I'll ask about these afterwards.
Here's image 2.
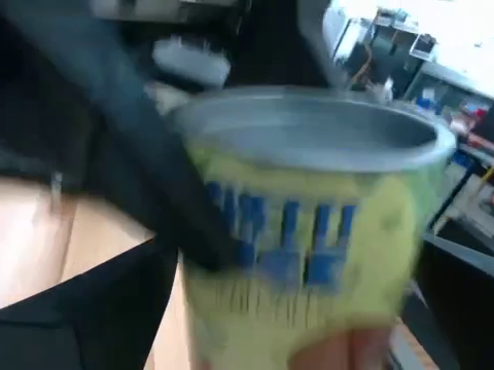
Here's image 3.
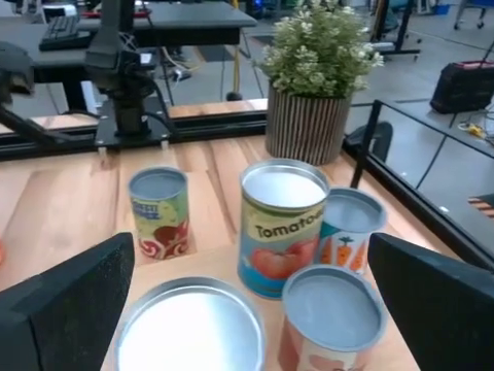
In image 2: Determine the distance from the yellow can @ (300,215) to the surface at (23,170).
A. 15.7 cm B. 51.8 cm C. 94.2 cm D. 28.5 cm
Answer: B
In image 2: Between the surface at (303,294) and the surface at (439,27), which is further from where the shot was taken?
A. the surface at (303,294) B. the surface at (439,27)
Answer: B
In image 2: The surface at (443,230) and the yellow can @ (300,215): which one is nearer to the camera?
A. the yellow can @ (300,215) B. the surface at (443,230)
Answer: A
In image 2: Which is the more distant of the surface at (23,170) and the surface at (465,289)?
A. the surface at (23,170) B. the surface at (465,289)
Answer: A
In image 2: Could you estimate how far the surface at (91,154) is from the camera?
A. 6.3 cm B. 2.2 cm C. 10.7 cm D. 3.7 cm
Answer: A
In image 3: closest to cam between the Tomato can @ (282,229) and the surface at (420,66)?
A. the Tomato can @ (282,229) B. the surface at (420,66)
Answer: A
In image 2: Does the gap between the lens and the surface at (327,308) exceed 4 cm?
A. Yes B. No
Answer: A
